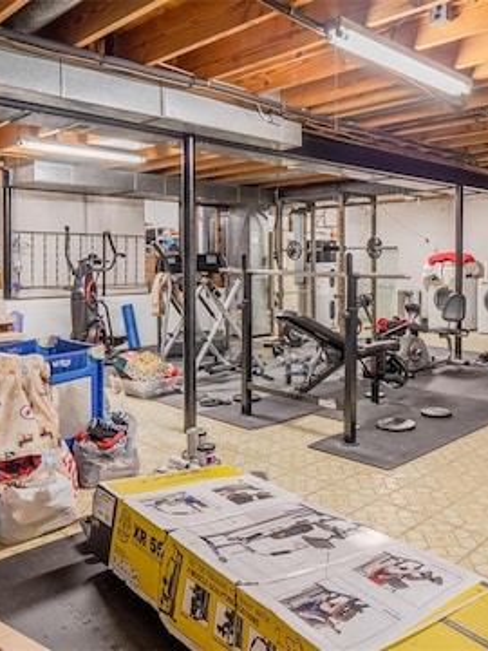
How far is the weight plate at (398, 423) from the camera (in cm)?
471.9
